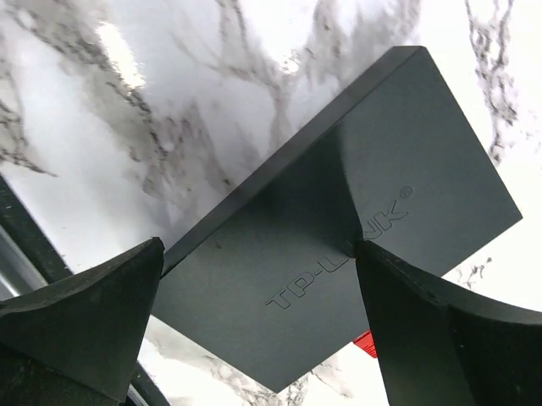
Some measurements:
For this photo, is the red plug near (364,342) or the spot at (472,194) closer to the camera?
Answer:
The spot at (472,194).
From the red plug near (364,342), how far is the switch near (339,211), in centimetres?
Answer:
9.5 centimetres.
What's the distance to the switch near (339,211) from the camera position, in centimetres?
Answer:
13.9 centimetres.
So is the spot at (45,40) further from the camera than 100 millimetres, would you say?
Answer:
Yes.
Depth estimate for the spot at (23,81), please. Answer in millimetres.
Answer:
129 millimetres.
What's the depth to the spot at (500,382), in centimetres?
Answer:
6.0 centimetres.
